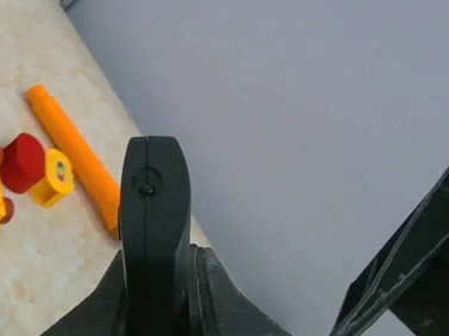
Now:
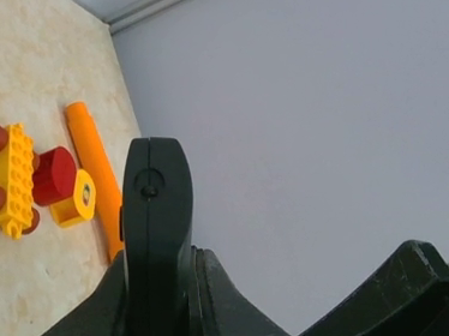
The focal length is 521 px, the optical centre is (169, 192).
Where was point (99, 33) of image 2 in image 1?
[49, 11]
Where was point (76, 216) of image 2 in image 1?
[55, 194]
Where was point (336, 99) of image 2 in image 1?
[297, 6]
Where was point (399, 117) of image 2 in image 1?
[364, 6]
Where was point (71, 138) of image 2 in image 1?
[38, 121]
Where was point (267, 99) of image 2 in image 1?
[230, 27]
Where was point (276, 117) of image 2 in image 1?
[244, 42]
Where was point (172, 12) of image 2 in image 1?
out of view
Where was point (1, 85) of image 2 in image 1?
out of view
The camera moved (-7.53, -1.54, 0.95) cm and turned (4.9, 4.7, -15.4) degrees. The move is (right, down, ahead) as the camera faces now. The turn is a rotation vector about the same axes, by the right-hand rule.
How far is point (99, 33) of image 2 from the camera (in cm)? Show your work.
Match in image 1: (49, 11)
Lens distortion: small
With the camera's turn undone = (49, 11) rotated by (-4.9, -4.7, 15.4) degrees = (54, 26)
Shift in x = 54 - 99 = -45 px
Pixels from centre = 54 - 169 = -115 px
Depth = (focal length * move right - pixels from centre * move ahead) / shift = (521 * (-7.53) - (-115) * 0.95) / (-45) = (-3923.13 - (-109.25)) / (-45) = -3813.88 / (-45) = 84.8 cm
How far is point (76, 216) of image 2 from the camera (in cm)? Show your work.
Match in image 1: (55, 194)
Lens distortion: small
With the camera's turn undone = (55, 194) rotated by (-4.9, -4.7, 15.4) degrees = (7, 202)
Shift in x = 7 - 76 = -69 px
Pixels from centre = 7 - 169 = -162 px
Depth = (focal length * move right - pixels from centre * move ahead) / shift = (521 * (-7.53) - (-162) * 0.95) / (-69) = (-3923.13 - (-153.9)) / (-69) = -3769.23 / (-69) = 54.6 cm
